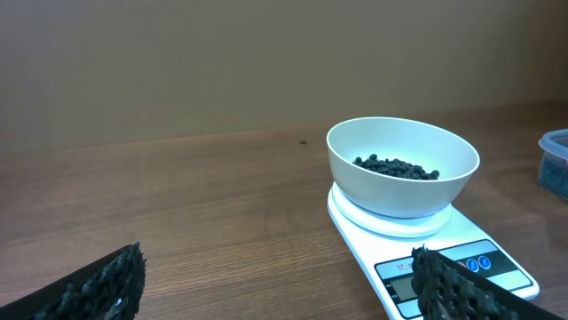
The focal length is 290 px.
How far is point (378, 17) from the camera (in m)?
0.570
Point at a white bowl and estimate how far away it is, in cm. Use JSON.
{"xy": [403, 139], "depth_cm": 39.9}
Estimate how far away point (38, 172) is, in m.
0.467
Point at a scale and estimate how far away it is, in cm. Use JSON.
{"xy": [382, 236], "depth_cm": 30.8}
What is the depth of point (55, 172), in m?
0.467
